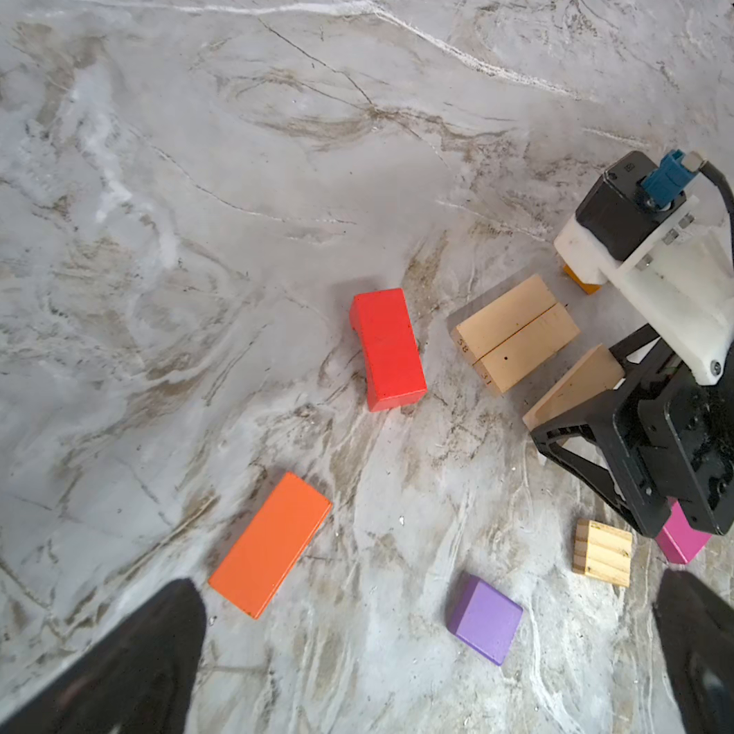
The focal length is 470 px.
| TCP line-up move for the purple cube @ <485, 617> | 0.03 m to the right and 0.15 m down |
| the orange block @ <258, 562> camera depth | 0.23 m |
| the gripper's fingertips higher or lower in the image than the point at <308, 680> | Higher |
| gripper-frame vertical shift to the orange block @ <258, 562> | 0.11 m down |
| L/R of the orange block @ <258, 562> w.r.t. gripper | Left |
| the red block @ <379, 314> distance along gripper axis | 0.19 m |
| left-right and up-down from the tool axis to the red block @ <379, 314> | 0.03 m to the left and 0.02 m down |
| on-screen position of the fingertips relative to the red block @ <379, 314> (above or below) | Below |
